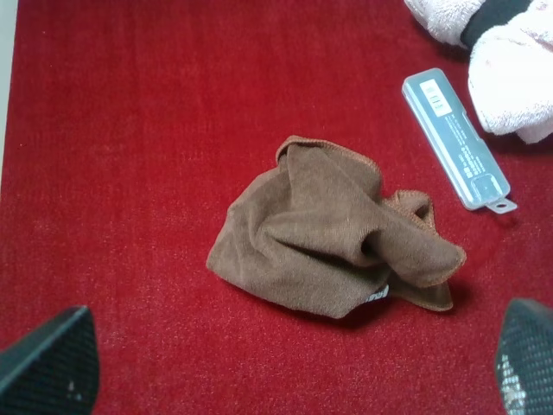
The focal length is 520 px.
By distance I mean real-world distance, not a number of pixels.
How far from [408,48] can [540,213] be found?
7.02 inches

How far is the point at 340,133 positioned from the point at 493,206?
133 millimetres

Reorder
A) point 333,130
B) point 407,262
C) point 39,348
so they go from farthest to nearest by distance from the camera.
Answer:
point 333,130 > point 407,262 > point 39,348

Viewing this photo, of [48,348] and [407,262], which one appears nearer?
[48,348]

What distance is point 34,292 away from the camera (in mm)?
400

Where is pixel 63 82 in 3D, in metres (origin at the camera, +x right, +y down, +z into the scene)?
(-0.186, -0.107, 0.466)

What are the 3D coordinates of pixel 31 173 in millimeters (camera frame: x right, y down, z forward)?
(-200, -26, 435)

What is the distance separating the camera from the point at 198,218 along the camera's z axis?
0.418 m

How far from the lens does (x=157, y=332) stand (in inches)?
15.25

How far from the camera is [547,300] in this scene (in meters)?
0.386

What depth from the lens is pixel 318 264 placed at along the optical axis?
1.109 ft

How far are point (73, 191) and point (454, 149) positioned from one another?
1.008ft

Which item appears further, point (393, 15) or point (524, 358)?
point (393, 15)

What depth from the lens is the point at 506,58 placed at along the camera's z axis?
39.3 centimetres

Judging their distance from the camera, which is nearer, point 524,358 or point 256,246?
point 524,358

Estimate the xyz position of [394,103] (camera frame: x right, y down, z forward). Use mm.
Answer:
(101, -86, 449)

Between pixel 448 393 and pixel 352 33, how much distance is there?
309 millimetres

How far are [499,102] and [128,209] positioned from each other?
0.971ft

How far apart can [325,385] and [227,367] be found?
2.77 inches

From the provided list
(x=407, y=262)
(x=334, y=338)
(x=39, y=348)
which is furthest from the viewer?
(x=334, y=338)

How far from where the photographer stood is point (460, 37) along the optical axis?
437mm

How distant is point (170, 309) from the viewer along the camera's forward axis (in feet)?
1.290

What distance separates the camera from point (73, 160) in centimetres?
43.9
